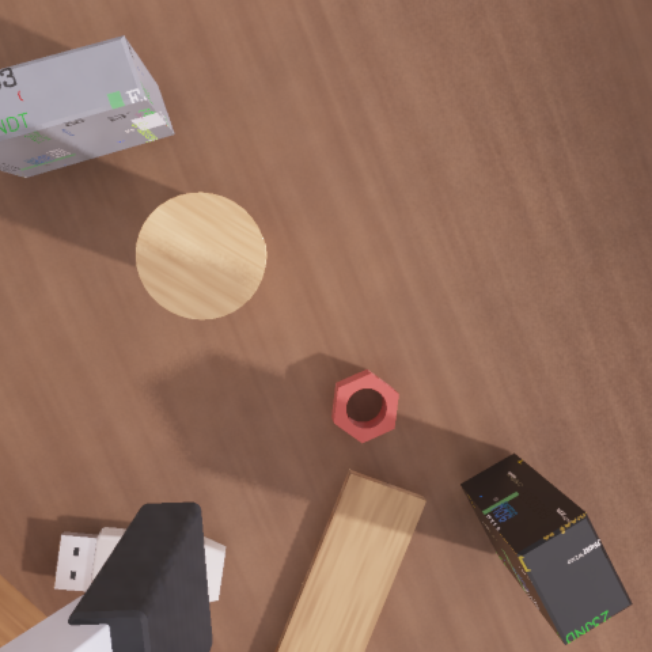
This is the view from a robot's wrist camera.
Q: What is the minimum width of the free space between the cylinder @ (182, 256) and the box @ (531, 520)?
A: 7.9 centimeters
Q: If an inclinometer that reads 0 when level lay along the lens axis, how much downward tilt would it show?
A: 83 degrees
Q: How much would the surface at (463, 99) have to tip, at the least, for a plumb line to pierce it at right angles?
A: 0 degrees
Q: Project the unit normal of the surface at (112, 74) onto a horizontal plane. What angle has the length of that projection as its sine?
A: 0 degrees
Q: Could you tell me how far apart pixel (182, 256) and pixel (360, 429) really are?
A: 8.7 centimeters
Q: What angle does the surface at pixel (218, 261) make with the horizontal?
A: 0 degrees
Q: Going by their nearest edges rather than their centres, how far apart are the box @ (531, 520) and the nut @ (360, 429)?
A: 2.7 centimeters
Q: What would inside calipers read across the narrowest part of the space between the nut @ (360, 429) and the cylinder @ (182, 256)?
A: 3.4 centimeters
